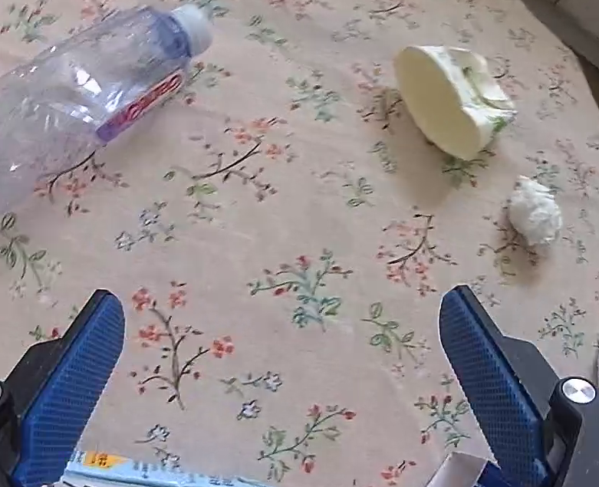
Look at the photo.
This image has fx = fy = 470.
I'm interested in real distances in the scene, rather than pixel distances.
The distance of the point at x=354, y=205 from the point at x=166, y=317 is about 129 millimetres.
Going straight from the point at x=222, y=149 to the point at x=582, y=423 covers 236 millimetres.
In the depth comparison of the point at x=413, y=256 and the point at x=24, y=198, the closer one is the point at x=24, y=198.
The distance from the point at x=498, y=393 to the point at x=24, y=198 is 232 millimetres.
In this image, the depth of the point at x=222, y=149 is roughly 267 millimetres.
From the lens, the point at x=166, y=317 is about 224 millimetres away.
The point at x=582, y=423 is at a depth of 68 millimetres.
